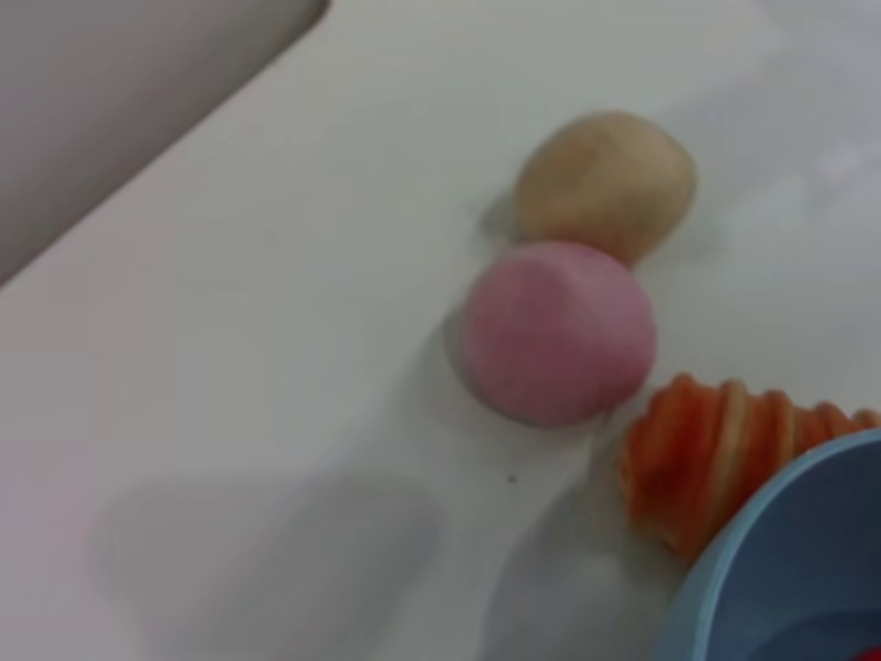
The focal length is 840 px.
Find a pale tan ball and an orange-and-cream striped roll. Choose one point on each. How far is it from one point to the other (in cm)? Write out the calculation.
Pale tan ball: pixel (607, 185), depth ≈ 28.3 cm
Orange-and-cream striped roll: pixel (716, 448), depth ≈ 23.6 cm
Gap across the image ≈ 8.5 cm
Depth gap = 28.3 - 23.6 = 4.7 cm
Straight-line distance = √(gap across the image² + depth gap²) = √(8.5² + 4.7²) = 9.7 cm
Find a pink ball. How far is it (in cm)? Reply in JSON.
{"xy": [559, 333], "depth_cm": 25.5}
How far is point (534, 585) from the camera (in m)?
0.26
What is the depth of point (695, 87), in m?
0.37
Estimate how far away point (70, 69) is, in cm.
31.6
